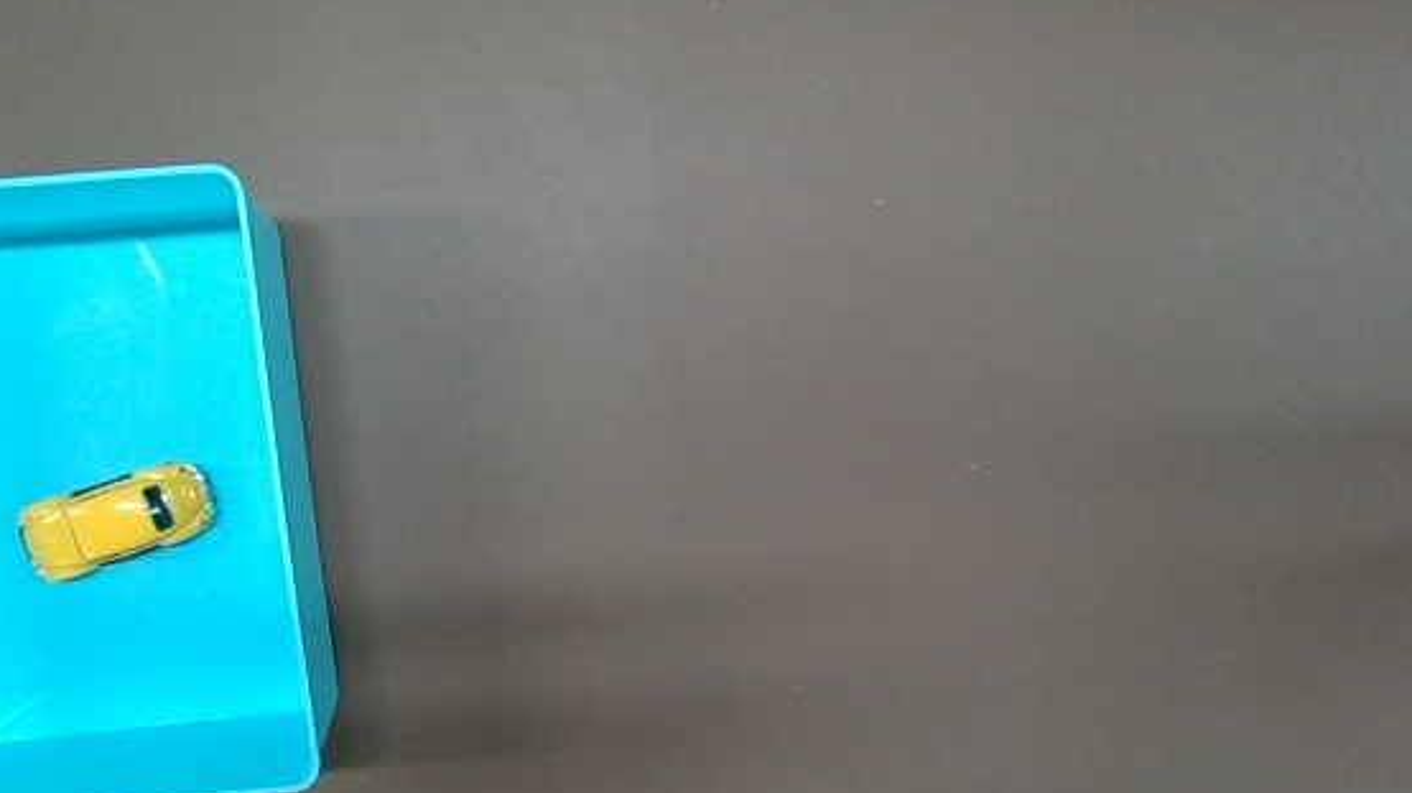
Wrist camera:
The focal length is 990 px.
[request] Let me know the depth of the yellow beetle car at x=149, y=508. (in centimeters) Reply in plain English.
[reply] The yellow beetle car at x=149, y=508 sits 55.3 cm from the camera.
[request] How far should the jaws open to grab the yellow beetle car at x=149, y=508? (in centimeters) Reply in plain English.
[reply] The real width of the yellow beetle car at x=149, y=508 is roughly 4.3 cm.
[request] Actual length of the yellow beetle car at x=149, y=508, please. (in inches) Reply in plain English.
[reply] The longest measurement of the yellow beetle car at x=149, y=508 is around 4.1 in.
